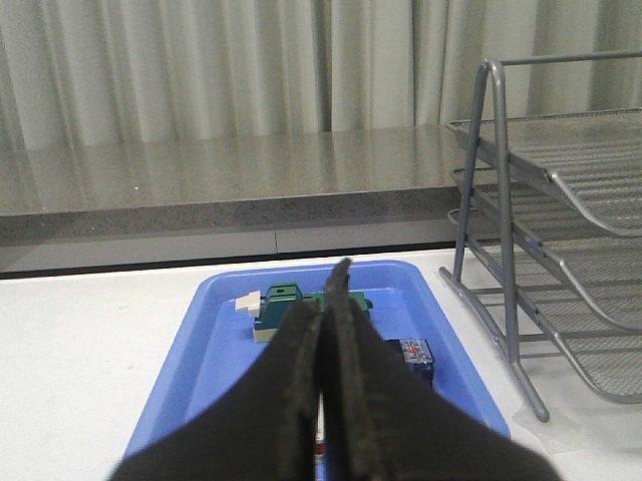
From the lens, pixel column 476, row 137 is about 49 cm away.
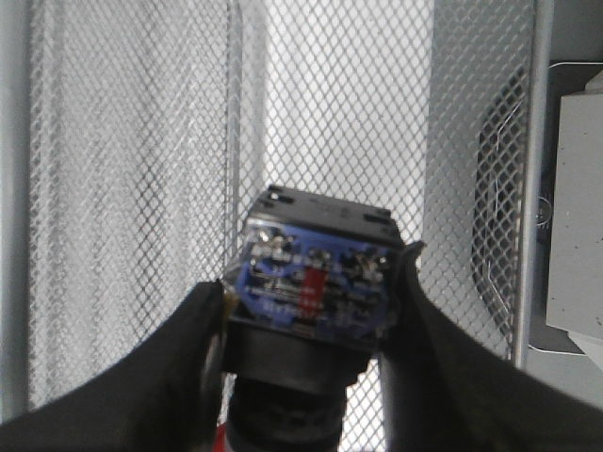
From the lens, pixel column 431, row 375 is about 8 cm away.
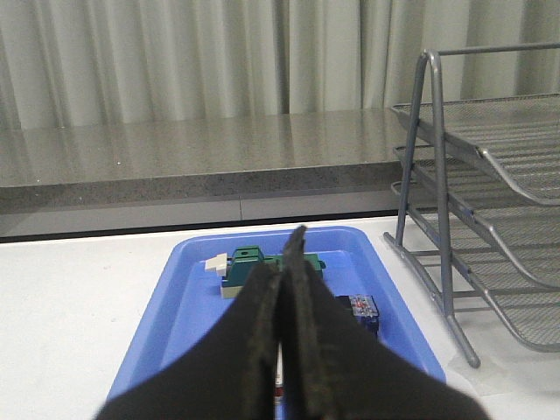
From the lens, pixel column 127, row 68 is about 121 cm away.
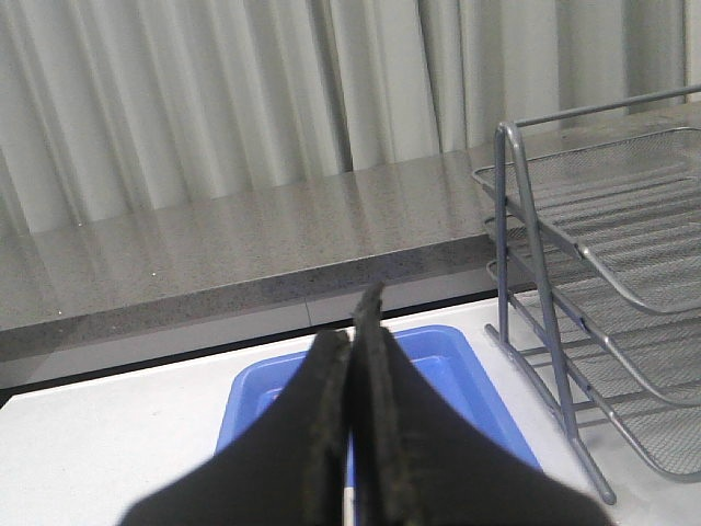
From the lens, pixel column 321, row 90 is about 121 cm away.
